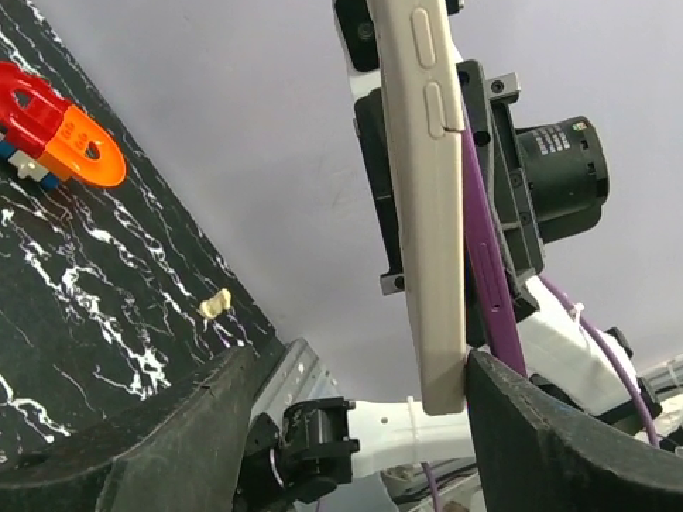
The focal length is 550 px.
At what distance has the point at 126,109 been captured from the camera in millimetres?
782

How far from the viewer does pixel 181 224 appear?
758 mm

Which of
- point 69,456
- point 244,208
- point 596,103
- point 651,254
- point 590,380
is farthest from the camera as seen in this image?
point 244,208

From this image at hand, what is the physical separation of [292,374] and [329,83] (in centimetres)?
40.0

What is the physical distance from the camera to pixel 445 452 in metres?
0.537

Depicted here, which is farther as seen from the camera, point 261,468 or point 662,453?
point 261,468

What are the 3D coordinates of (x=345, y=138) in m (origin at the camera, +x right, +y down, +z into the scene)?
(0.005, -0.151, 0.731)

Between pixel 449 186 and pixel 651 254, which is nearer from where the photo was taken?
pixel 449 186

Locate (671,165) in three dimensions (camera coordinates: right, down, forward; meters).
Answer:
(0.397, -0.109, 0.653)

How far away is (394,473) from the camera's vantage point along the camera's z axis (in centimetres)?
86.8

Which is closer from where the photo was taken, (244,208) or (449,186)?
(449,186)

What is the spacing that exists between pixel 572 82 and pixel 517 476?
641mm

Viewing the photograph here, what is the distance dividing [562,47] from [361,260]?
1.199 feet

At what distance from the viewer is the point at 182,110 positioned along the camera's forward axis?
0.772 meters

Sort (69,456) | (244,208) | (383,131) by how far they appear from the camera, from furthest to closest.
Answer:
(244,208)
(383,131)
(69,456)

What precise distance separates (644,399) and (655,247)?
29.7 cm

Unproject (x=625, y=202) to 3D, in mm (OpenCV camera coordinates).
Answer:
(356, -67, 679)

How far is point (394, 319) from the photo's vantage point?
814 millimetres

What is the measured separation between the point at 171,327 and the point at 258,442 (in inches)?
6.48

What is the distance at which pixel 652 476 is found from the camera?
0.063 metres

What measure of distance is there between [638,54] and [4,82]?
0.663m

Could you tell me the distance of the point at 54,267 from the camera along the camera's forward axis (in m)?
0.543

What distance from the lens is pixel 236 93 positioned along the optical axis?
0.748m
